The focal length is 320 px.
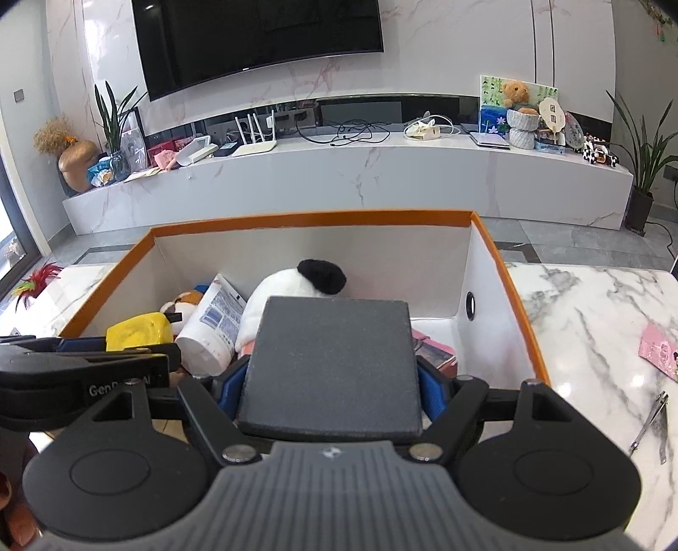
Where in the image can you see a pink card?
(661,350)

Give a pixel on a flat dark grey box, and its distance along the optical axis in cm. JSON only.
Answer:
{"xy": [333, 367], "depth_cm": 11.4}

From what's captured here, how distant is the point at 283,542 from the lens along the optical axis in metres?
0.03

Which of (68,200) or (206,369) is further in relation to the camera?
(68,200)

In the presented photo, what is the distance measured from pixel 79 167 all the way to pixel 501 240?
238.7cm

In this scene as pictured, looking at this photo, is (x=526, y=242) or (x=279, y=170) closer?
(x=526, y=242)

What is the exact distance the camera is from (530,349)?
0.12 meters

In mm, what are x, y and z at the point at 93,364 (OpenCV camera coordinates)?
(-83, 27, 83)

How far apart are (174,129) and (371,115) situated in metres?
1.08

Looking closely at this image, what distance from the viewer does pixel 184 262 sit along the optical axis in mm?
286

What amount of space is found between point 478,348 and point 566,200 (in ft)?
4.34

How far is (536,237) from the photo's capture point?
3.572ft

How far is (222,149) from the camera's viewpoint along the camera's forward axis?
1348mm

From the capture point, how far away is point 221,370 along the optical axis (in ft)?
0.67

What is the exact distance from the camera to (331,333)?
0.12 metres

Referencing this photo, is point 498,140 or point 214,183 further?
point 214,183

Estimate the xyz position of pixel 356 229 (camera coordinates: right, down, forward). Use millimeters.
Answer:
(17, -43, 242)

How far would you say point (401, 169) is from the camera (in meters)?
1.19

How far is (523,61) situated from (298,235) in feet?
4.76
